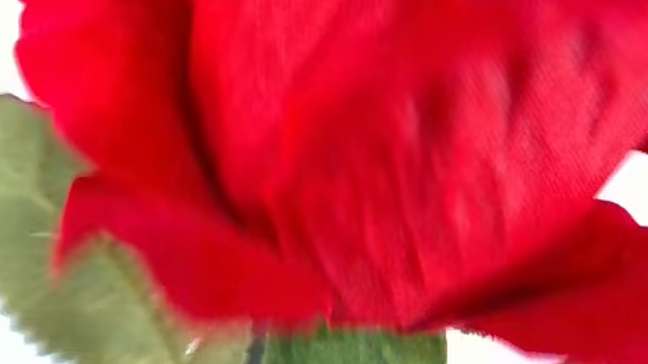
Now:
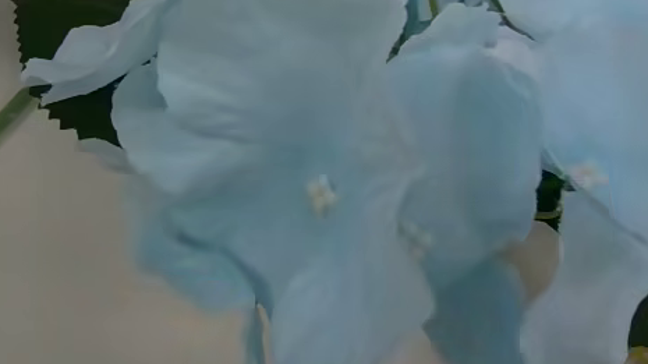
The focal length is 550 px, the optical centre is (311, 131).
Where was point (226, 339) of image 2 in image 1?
out of view
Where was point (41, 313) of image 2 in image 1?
out of view
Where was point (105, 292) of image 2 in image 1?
out of view
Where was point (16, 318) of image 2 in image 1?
out of view
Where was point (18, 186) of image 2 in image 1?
out of view
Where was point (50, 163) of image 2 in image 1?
out of view
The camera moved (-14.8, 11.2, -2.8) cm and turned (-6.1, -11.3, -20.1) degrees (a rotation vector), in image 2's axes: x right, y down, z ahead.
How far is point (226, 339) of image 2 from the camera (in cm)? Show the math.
Same point in image 1: out of view, so can't triangulate
Estimated depth ~ 21.2 cm
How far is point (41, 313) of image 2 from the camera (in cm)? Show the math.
Same point in image 1: out of view, so can't triangulate
Estimated depth ~ 22.4 cm
